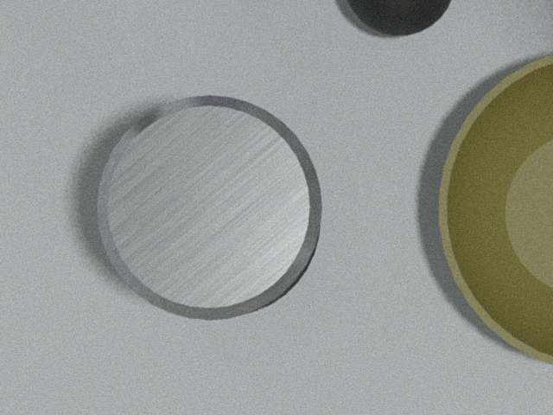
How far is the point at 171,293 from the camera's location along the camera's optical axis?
55.0cm

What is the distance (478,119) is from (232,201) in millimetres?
121

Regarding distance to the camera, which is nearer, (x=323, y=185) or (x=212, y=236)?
(x=212, y=236)

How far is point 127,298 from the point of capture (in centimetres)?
66.0

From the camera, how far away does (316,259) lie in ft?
2.16

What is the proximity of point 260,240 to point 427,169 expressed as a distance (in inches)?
5.12

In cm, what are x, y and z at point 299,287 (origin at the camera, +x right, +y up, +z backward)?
(0.9, -3.1, -65.9)

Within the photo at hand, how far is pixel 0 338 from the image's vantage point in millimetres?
660

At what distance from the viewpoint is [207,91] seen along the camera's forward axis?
0.66 metres

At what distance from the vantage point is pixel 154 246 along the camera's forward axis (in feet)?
1.81

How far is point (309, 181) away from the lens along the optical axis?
552 mm

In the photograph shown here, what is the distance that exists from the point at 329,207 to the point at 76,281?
4.06 inches

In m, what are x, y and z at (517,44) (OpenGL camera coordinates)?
(0.094, 0.064, -0.662)

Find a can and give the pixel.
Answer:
(210, 207)

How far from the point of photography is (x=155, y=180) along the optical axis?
552 millimetres

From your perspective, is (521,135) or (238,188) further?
(521,135)

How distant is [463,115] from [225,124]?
141 millimetres

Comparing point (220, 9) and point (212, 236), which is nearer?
point (212, 236)
